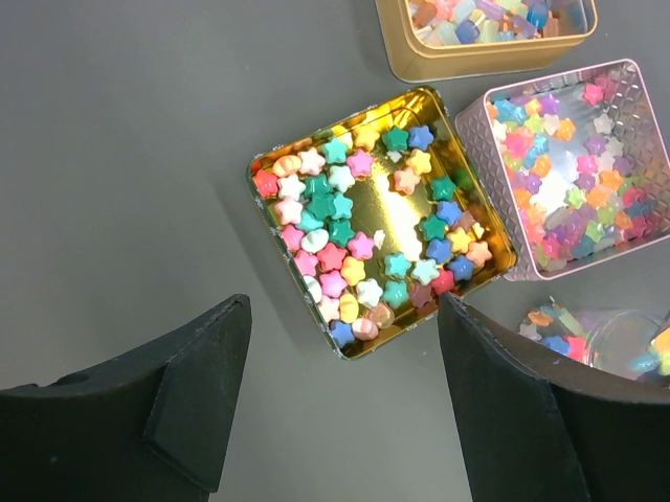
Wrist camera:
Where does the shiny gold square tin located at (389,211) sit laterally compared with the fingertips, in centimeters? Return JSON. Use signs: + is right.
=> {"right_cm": 4.1}
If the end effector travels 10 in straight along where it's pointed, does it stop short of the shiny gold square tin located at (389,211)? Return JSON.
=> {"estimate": false}
